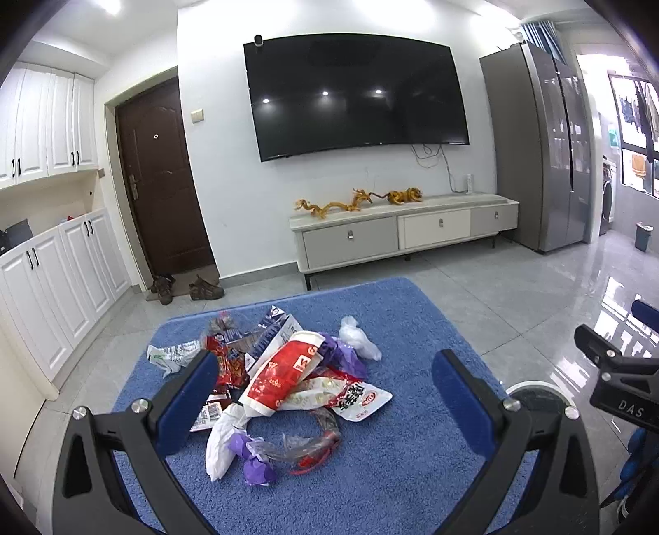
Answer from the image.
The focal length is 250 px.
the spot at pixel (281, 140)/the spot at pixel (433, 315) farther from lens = spot at pixel (281, 140)
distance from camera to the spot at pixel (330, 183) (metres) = 1.6
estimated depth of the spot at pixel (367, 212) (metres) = 1.5
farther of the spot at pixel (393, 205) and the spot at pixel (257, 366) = spot at pixel (393, 205)
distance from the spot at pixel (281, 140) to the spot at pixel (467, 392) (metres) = 1.6
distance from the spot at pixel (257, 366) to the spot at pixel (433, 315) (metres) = 0.3
